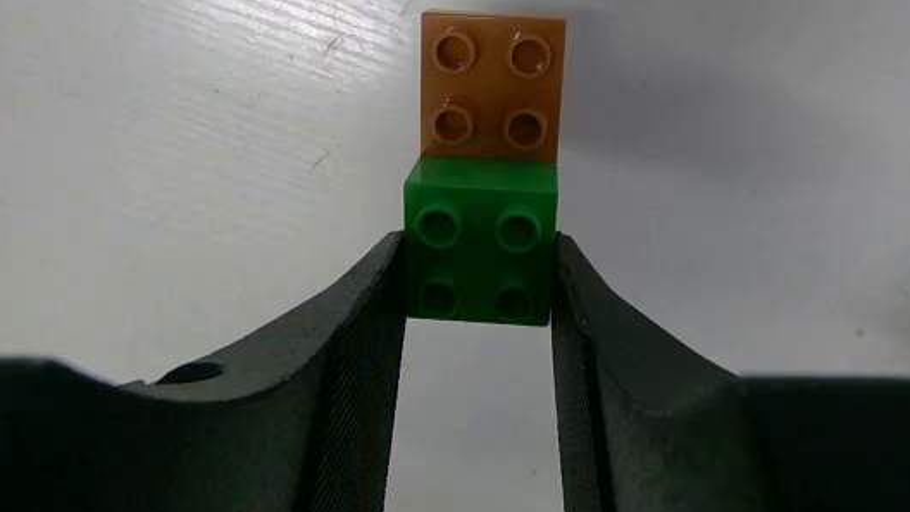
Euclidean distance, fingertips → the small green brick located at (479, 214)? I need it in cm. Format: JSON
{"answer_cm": 1.6}
